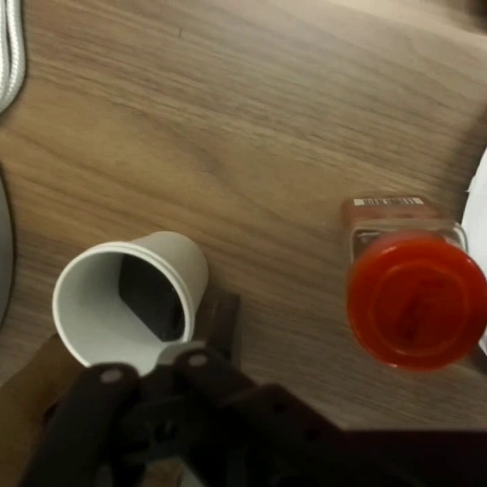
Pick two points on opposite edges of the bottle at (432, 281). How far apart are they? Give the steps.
Real size ≈ 4.1 cm
Opposite edges: (347, 285), (485, 279)
Size in the image = √((485 − 347)² + (285 − 279)²) = 138 px
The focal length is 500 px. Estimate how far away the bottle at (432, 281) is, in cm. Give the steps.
Depth = focal length × real size ÷ size in the image = 500 × 4.1 ÷ 138 = 14.9 cm
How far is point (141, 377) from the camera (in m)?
0.114
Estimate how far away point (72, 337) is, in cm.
21.9
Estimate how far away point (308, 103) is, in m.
0.245
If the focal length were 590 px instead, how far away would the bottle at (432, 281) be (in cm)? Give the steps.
Depth = focal length × real size ÷ size in the image = 590 × 4.1 ÷ 138 = 17.5 cm
